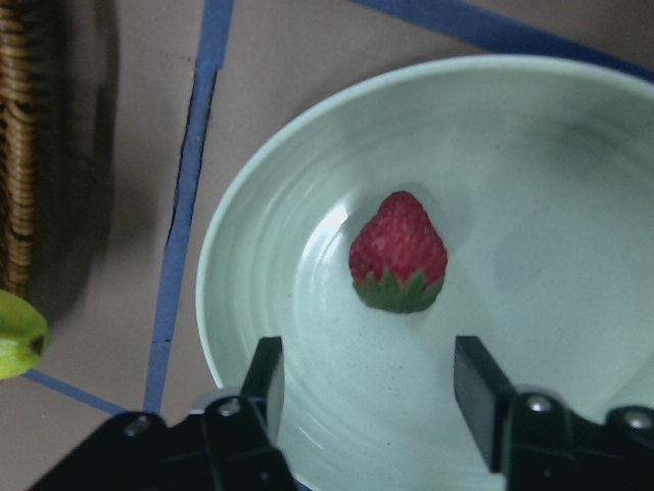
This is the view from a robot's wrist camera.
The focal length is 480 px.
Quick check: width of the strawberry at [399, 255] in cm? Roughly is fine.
3 cm.
